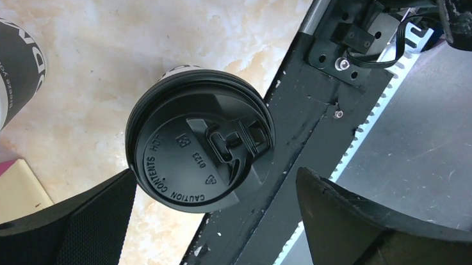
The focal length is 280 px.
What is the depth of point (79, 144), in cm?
26.2
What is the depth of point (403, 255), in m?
0.064
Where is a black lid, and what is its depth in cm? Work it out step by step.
Pixel: (199, 148)
Edge pixels: (127, 127), (271, 155)
Size in pixels = sqrt((271 - 127)^2 + (155 - 127)^2) = 147 px
Physical size: about 8.2 cm
Distance from the camera = focal length * physical size / size in pixels = 280 * 8.2 / 147 = 15.6 cm
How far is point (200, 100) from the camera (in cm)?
14.2
